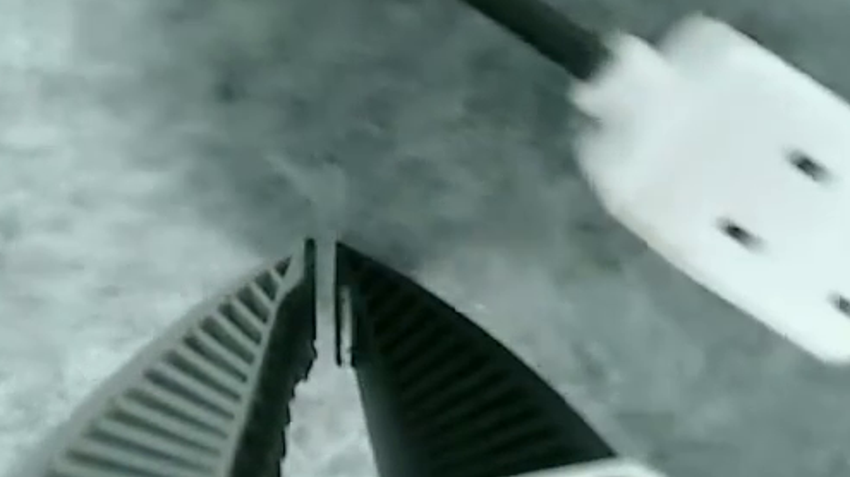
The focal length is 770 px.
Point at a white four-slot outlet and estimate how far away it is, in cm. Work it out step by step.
Location: (770, 191)
Edges: (693, 278), (826, 90)
Apparent span = √((826 − 693)² + (278 − 90)²) = 230 px
Physical span ≈ 2.9 cm
Depth = focal length × physical span ÷ apparent span = 770 × 2.9 ÷ 230 = 9.7 cm
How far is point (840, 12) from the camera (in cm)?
11.3
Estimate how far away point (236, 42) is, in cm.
11.5
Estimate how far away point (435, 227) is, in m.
0.124
